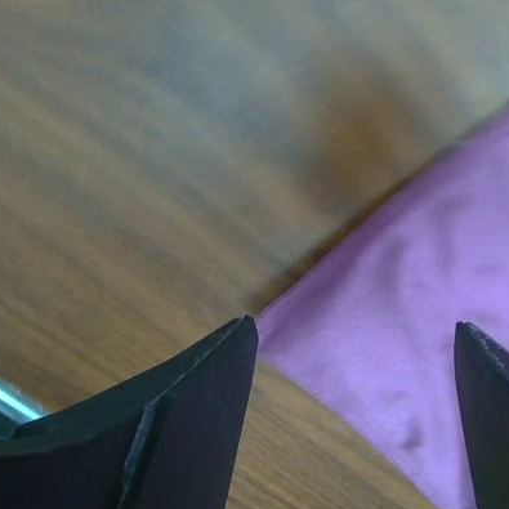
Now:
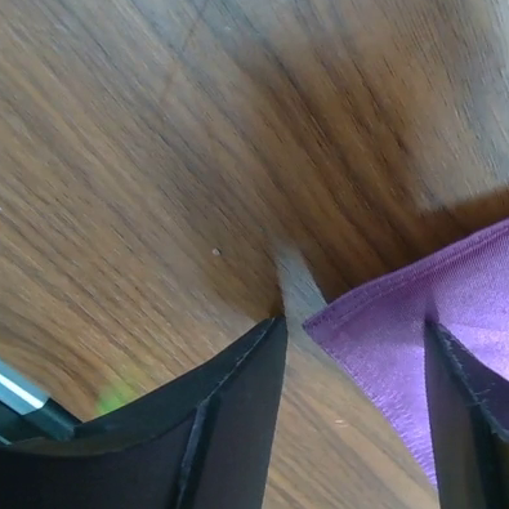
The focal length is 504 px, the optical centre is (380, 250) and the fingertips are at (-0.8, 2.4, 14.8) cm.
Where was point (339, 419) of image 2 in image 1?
[307, 425]
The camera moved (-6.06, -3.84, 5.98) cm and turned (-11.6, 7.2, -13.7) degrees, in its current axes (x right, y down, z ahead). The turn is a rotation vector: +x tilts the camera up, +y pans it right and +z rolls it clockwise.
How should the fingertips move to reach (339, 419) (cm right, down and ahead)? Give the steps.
Same point in image 1: (307, 425)
Lens distortion: small
Without the rotation = (307, 425) rotated by (11.6, -7.2, 13.7) degrees = (219, 292)
Shift in y = 292 - 419 = -127 px
Pixels from centre = 292 - 250 = 42 px
Depth = (focal length × move down - pixels from centre × move ahead) / shift = (504 × (-3.84) - 42 × 5.98) / (-127) = (-1935.36 - 251.16) / (-127) = -2186.52 / (-127) = 17.2 cm
Right of the camera = (x - centre x) × depth / focal length = (339 - 380) × 17.2 / 504 = -1.4 cm
Down from the camera = (y - centre y) × depth / focal length = (419 - 250) × 17.2 / 504 = 5.8 cm
From the fingertips = (right, down, depth) - fingertips = (-1.4, 5.8, 17.2) - (-0.8, 2.4, 14.8) = (-0.6, 3.4, 2.4) cm
Between the fingers? no
